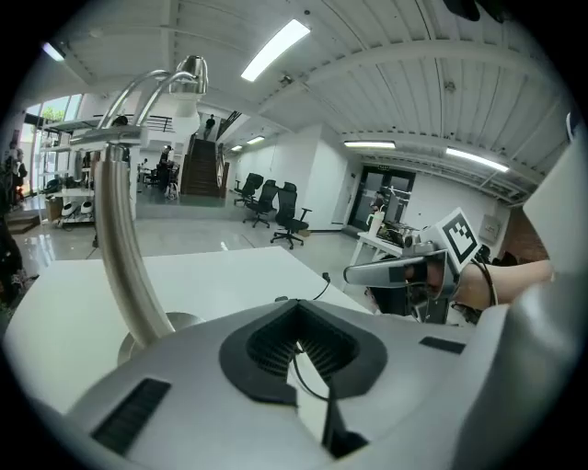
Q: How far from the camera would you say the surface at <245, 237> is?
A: 99.7 inches
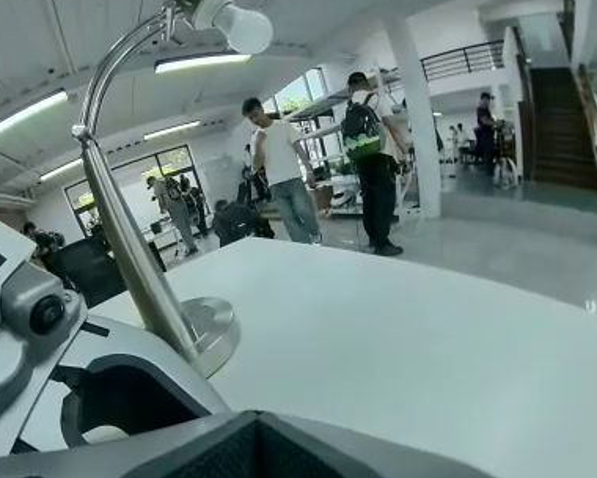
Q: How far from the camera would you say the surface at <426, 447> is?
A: 3.9 inches
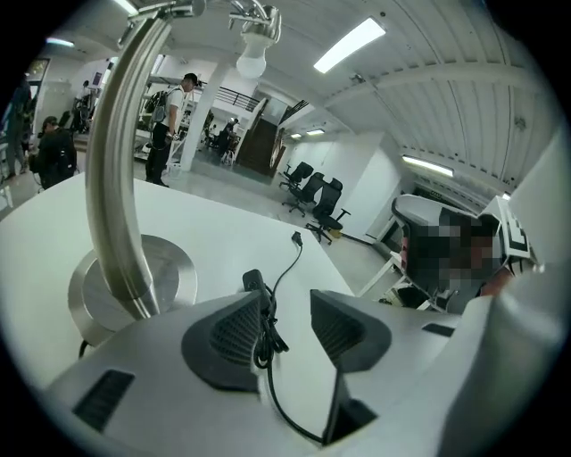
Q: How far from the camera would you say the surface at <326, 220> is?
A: 96.1 inches
